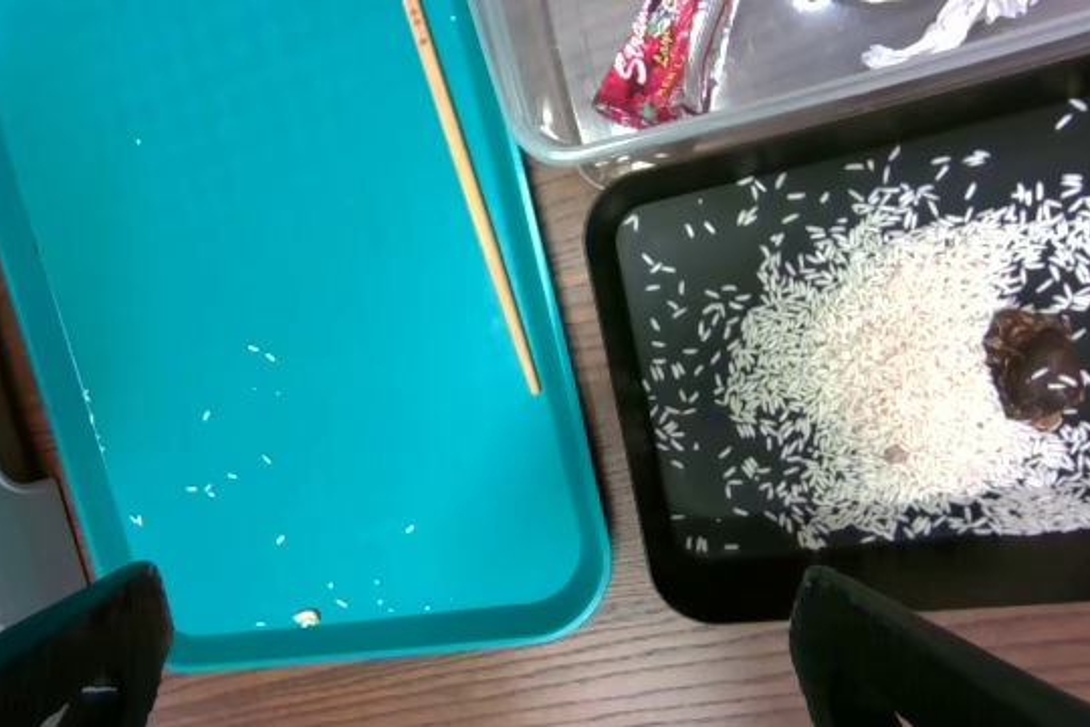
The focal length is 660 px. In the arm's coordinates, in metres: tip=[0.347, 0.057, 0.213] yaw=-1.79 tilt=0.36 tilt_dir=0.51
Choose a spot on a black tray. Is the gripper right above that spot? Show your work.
Black tray: at (947, 572)
Where the gripper would land: (592, 363)
Offset right in the picture ≈ 0.150 m
Offset up in the picture ≈ -0.078 m
Picture right, in the arm's axes = (cos(yaw), sin(yaw)) = (cos(-1.79), sin(-1.79)) = (-0.217, -0.976)
Picture up, in the arm's axes = (-sin(yaw), cos(yaw)) = (0.976, -0.217)
Move = offset right · picture right + offset up · picture up = 0.150 · (-0.217, -0.976) + (-0.078) · (0.976, -0.217) = (-0.109, -0.129) m
New position = tip + move = (0.347, 0.057) + (-0.109, -0.129) = (0.238, -0.072) m
Length of the move = √((-0.109)² + (-0.129)²) = 0.169 m
Lined up (within 0.02 m)? 0.169 ≥ 0.02, so no
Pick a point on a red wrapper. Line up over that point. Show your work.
Red wrapper: at (655, 89)
Where the gripper would land: (592, 363)
Offset right in the picture ≈ 0.023 m
Offset up in the picture ≈ 0.115 m
Picture right, in the arm's axes = (cos(yaw), sin(yaw)) = (cos(-1.79), sin(-1.79)) = (-0.217, -0.976)
Picture up, in the arm's axes = (-sin(yaw), cos(yaw)) = (0.976, -0.217)
Move = offset right · picture right + offset up · picture up = 0.023 · (-0.217, -0.976) + 0.115 · (0.976, -0.217) = (0.107, -0.047) m
New position = tip + move = (0.347, 0.057) + (0.107, -0.047) = (0.454, 0.010) m
Length of the move = √(0.107² + (-0.047)²) = 0.117 m
Lined up before moving (within 0.02 m)? 0.117 ≥ 0.02, so no
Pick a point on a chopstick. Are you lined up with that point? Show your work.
Chopstick: at (430, 63)
Where the gripper would land: (592, 363)
Offset right in the picture ≈ -0.077 m
Offset up in the picture ≈ 0.134 m
Picture right, in the arm's axes = (cos(yaw), sin(yaw)) = (cos(-1.79), sin(-1.79)) = (-0.217, -0.976)
Picture up, in the arm's axes = (-sin(yaw), cos(yaw)) = (0.976, -0.217)
Move = offset right · picture right + offset up · picture up = -0.077 · (-0.217, -0.976) + 0.134 · (0.976, -0.217) = (0.147, 0.046) m
New position = tip + move = (0.347, 0.057) + (0.147, 0.046) = (0.494, 0.103) m
Length of the move = √(0.147² + 0.046²) = 0.154 m
Lined up (within 0.02 m)? 0.154 ≥ 0.02, so no
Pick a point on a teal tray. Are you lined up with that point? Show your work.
Teal tray: at (202, 138)
Where the gripper would land: (592, 363)
Offset right in the picture ≈ -0.203 m
Offset up in the picture ≈ 0.107 m
Picture right, in the arm's axes = (cos(yaw), sin(yaw)) = (cos(-1.79), sin(-1.79)) = (-0.217, -0.976)
Picture up, in the arm's axes = (-sin(yaw), cos(yaw)) = (0.976, -0.217)
Move = offset right · picture right + offset up · picture up = -0.203 · (-0.217, -0.976) + 0.107 · (0.976, -0.217) = (0.148, 0.175) m
New position = tip + move = (0.347, 0.057) + (0.148, 0.175) = (0.495, 0.232) m
Length of the move = √(0.148² + 0.175²) = 0.229 m
Lined up (within 0.02 m)? 0.229 ≥ 0.02, so no
